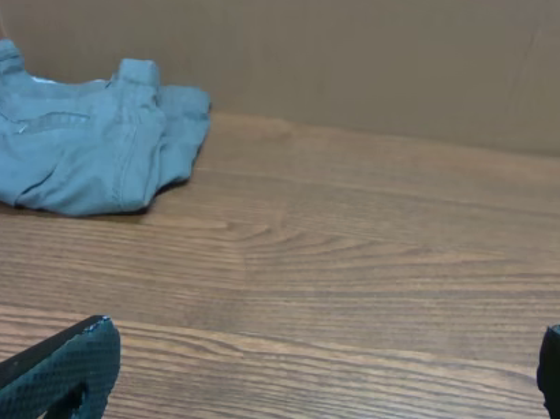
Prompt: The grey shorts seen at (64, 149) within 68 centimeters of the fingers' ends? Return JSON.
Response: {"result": true}

